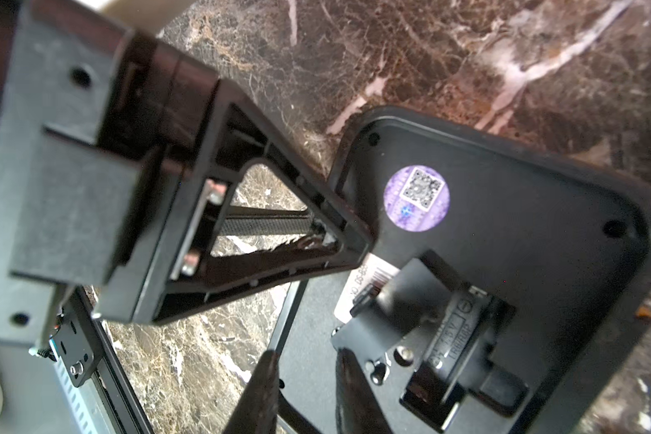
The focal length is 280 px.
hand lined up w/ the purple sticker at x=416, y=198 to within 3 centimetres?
No.
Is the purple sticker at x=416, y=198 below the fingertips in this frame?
No.
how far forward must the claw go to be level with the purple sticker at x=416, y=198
1.3 inches ahead.
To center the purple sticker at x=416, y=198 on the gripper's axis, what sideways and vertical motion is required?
Go 1.6 inches to the right and 1.7 inches up.
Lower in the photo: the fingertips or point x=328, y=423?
Point x=328, y=423 is lower in the photo.
